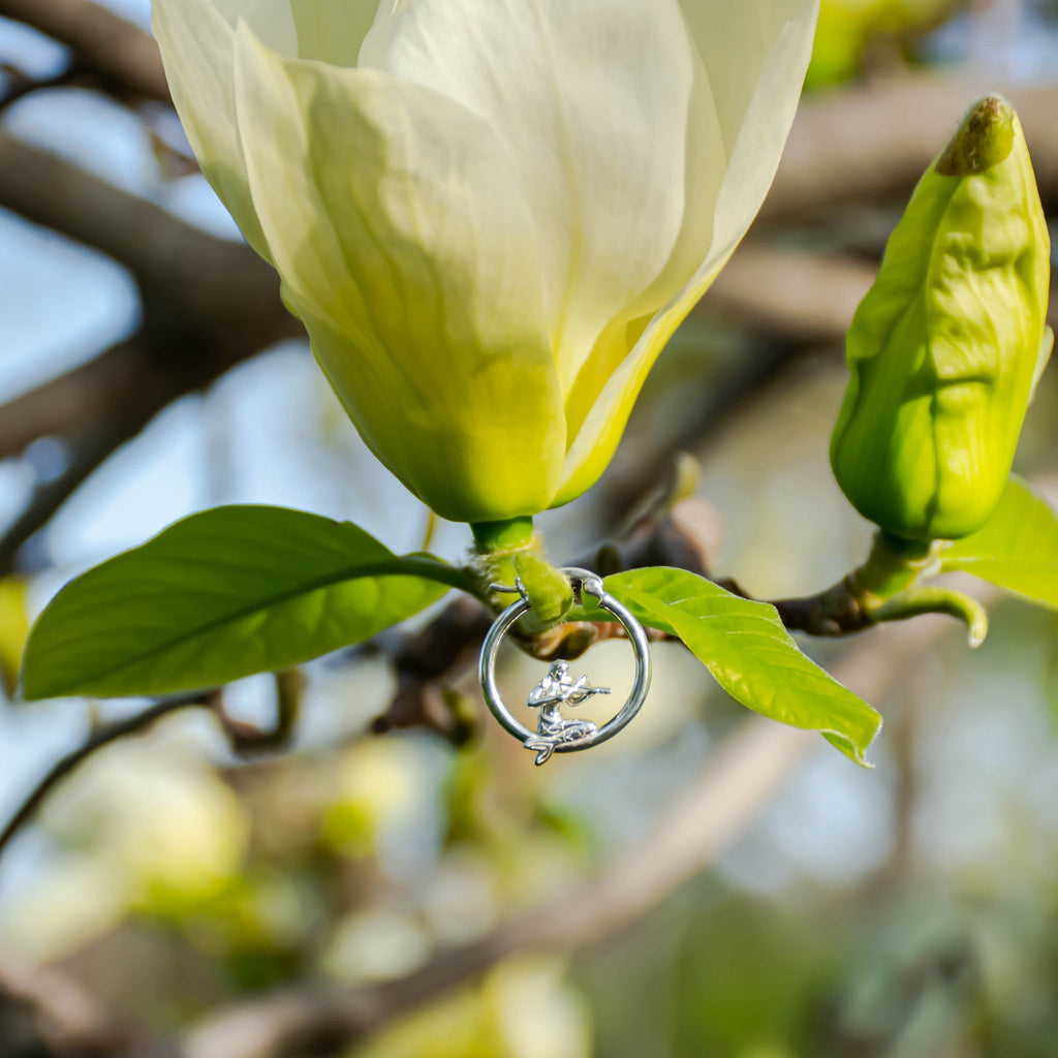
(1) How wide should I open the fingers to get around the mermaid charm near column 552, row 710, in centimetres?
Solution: 1.0 cm.
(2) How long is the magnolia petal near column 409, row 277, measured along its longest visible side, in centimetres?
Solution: 6.5 cm.
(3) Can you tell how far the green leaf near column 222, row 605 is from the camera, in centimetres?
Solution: 21.9 cm.
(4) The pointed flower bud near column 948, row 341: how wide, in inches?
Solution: 1.0 in.
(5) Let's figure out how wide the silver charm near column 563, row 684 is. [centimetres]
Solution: 2.1 cm.
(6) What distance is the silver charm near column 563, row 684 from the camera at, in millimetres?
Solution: 207 mm.
